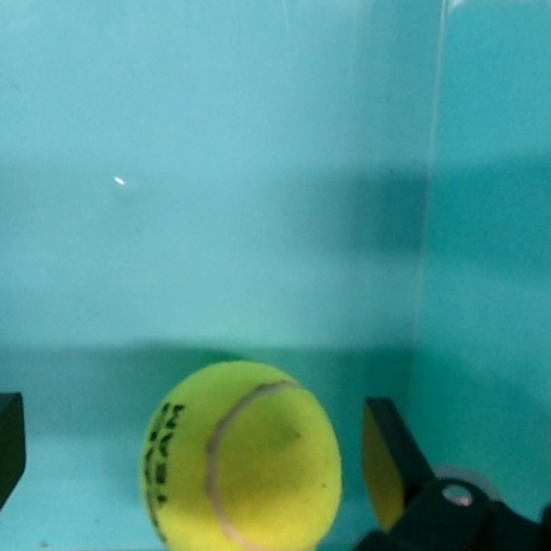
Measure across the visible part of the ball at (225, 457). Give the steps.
Actual size ≈ 6.2 cm
Edges: (142, 457), (340, 457)
Apparent size = 340 − 142 = 198 px
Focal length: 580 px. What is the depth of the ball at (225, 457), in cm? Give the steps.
Distance = focal length × actual size / apparent size = 580 × 6.2 / 198 = 18.2 cm
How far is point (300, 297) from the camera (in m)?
0.211
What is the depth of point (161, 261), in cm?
20.4
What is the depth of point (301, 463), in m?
0.169
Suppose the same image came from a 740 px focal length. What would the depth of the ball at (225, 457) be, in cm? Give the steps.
Distance = focal length × actual size / apparent size = 740 × 6.2 / 198 = 23.2 cm
